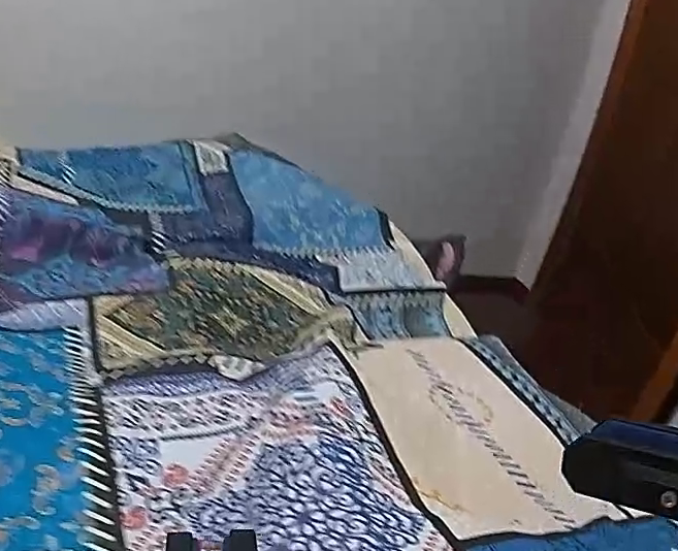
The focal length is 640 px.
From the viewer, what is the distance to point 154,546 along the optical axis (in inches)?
11.35

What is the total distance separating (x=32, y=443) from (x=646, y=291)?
199.4 cm

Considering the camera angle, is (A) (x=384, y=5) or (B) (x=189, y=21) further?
(A) (x=384, y=5)

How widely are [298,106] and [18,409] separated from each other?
146.7 cm

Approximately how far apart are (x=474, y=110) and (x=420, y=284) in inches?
55.46

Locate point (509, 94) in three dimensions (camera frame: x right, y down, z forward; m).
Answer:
(0.585, -0.618, 2.037)

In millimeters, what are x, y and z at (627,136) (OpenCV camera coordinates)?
(1022, -515, 2036)

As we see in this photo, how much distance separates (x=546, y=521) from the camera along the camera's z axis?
1.146 feet

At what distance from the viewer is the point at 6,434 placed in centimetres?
31.2

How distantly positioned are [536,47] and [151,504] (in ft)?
6.786

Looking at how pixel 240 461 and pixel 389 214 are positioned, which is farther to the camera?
pixel 389 214

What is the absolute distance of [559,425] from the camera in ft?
1.555

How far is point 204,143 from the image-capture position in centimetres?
92.4

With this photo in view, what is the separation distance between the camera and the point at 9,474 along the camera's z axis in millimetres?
291

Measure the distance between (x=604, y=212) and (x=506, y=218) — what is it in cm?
37.7

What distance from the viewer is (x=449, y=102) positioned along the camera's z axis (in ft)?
6.365

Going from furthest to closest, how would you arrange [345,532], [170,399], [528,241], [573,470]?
[528,241] → [170,399] → [345,532] → [573,470]

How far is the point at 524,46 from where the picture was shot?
1.976 metres

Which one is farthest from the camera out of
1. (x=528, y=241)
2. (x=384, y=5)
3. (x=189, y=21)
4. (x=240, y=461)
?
(x=528, y=241)

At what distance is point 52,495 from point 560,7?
7.198 feet

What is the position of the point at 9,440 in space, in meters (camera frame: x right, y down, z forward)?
(-0.182, 0.088, 0.310)

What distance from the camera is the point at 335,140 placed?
1.812 meters

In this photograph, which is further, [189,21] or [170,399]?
[189,21]
